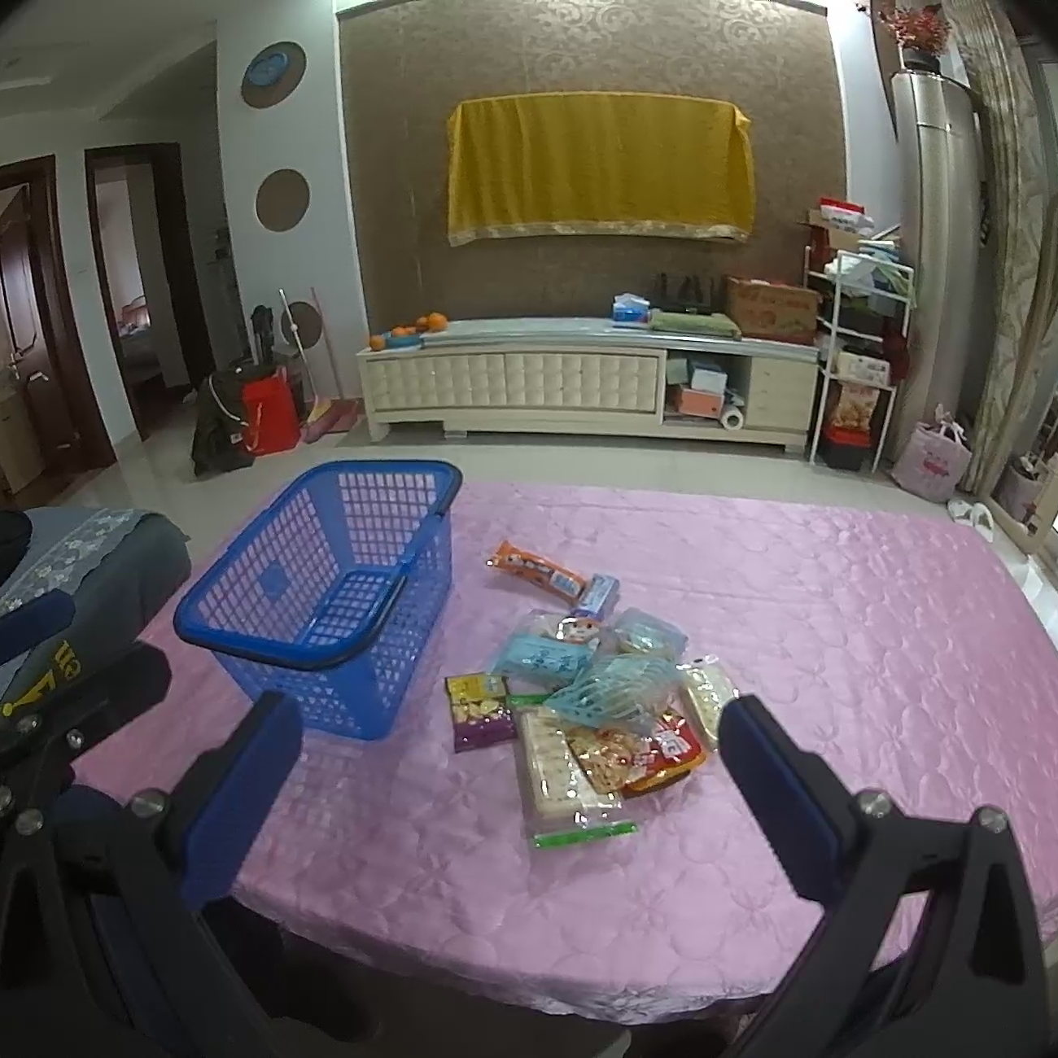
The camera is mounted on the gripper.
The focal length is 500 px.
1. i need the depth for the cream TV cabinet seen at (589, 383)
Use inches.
62.2 in.
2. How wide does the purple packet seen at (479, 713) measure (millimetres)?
45 mm.
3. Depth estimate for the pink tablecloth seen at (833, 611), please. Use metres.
0.422 m.
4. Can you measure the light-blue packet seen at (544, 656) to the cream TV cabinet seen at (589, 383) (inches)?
54.3 in.
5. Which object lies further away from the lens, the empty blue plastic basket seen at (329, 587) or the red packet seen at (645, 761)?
The empty blue plastic basket.
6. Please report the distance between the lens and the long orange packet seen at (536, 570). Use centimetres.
48.0 cm.
